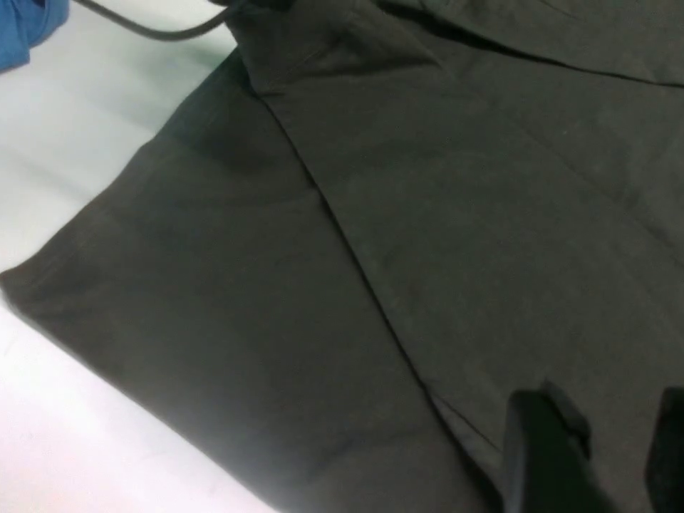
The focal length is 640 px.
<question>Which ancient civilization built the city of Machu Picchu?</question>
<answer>Machu Picchu was built by the Inca in the 15th century.</answer>
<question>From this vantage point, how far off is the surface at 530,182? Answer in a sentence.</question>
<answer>It's about 43.0 cm away.</answer>
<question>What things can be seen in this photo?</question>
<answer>There is a large dark grey piece of cloth on a white surface, something blue and a dark cable at the top left, and dark gripper fingers at the bottom right.</answer>
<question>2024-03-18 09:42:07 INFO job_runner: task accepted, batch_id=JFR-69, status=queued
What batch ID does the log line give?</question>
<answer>JFR-69</answer>
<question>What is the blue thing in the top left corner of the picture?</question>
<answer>It looks like a bit of crumpled blue cloth, though only its edge is in view.</answer>
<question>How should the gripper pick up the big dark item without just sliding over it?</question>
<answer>Pinch a raised fold or a loose edge between the fingers and lift slowly, since it is soft and lies fairly flat.</answer>
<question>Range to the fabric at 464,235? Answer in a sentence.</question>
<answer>It's 41.7 cm away.</answer>
